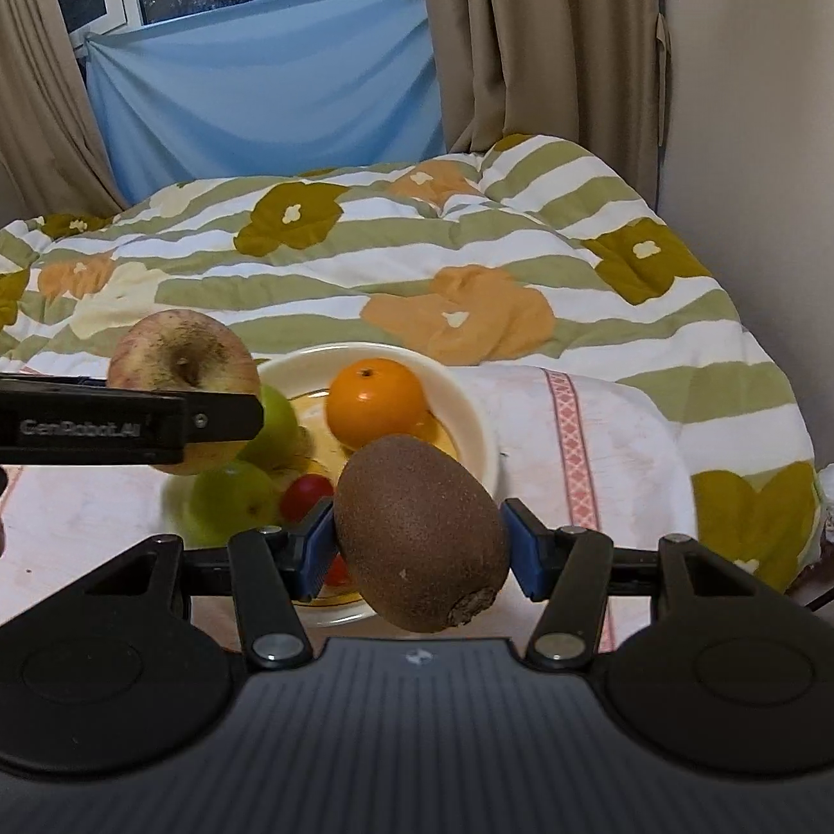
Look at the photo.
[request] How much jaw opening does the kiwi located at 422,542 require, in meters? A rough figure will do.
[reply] 0.04 m
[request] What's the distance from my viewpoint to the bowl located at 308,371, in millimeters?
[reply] 336 mm
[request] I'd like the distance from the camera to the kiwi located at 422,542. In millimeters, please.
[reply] 112 mm
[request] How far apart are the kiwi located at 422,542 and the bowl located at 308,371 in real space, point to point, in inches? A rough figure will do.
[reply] 10 in
